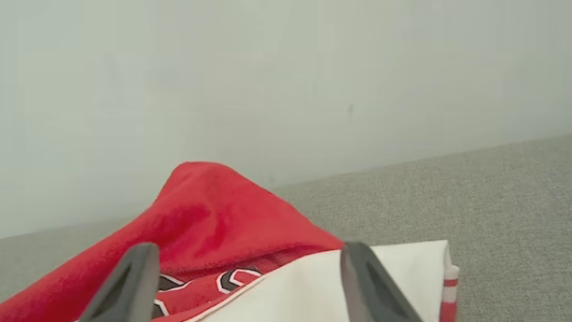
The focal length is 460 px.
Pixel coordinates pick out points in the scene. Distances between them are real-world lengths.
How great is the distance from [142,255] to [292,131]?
46.5 centimetres

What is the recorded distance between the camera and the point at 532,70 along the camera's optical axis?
0.479m

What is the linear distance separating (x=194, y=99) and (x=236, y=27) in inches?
4.05

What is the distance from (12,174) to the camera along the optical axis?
66.7 cm

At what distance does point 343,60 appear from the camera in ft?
1.655

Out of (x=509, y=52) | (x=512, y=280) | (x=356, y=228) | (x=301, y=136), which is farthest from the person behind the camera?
(x=301, y=136)

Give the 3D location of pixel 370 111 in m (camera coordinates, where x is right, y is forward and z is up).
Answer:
(0.094, 0.528, 0.054)

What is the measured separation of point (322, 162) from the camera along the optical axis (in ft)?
1.868

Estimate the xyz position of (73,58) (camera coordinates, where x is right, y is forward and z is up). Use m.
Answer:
(-0.259, 0.555, 0.125)

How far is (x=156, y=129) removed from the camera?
1.917 ft

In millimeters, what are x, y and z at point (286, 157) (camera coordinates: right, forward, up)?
(0, 573, 4)

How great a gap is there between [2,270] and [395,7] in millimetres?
471

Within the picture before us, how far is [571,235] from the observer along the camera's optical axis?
0.257 meters

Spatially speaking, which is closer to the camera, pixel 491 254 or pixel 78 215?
pixel 491 254

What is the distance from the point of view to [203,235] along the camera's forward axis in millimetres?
288

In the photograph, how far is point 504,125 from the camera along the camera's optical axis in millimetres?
510

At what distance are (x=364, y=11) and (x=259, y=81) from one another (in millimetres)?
134

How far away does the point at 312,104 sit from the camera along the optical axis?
0.534 metres

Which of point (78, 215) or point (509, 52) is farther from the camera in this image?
point (78, 215)

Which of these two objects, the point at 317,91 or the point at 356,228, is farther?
the point at 317,91

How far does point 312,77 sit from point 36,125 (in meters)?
0.384

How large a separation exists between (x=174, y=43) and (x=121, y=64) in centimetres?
7.6

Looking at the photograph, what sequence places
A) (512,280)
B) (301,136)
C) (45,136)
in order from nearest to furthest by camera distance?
(512,280)
(301,136)
(45,136)
